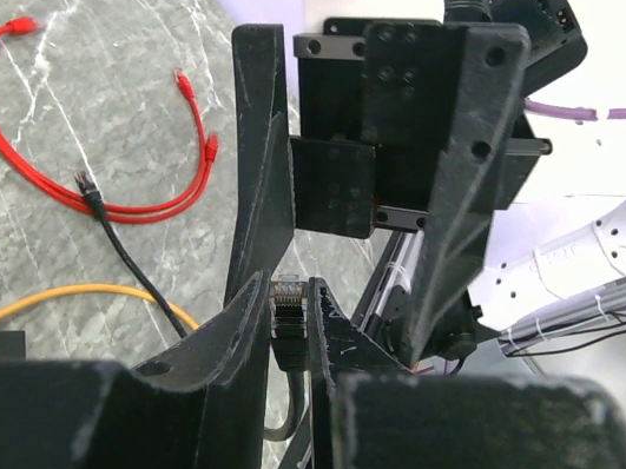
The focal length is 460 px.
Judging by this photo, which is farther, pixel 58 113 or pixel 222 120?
pixel 222 120

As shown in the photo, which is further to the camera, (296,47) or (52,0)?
(52,0)

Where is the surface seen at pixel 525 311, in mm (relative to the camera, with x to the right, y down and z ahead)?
(225, 82, 489)

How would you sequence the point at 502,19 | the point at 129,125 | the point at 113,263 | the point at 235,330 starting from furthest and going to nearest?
the point at 129,125
the point at 113,263
the point at 502,19
the point at 235,330

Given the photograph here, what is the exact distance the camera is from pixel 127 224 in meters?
0.426

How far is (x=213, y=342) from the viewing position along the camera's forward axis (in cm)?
8.9

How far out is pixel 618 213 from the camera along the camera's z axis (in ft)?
1.408

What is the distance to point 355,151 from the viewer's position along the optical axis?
0.209 metres

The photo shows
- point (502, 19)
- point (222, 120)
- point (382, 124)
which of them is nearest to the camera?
point (382, 124)

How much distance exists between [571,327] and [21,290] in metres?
0.790

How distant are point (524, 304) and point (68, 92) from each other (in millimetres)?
510

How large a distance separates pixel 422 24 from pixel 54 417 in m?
0.179

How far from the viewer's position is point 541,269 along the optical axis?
470mm

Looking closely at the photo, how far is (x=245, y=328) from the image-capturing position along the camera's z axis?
9.8 cm

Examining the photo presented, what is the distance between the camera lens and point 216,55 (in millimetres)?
654

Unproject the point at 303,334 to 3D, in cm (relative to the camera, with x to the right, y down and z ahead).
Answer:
(-0.3, 3.1, 14.6)

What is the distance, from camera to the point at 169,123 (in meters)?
0.525

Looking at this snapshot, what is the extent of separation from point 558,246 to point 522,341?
405 millimetres

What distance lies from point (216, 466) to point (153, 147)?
0.473 m

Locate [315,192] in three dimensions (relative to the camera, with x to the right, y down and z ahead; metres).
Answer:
(0.001, -0.020, 0.226)

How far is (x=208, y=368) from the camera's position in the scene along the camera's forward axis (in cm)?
7.6

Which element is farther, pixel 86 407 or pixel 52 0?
pixel 52 0

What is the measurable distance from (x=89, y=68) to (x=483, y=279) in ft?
1.578
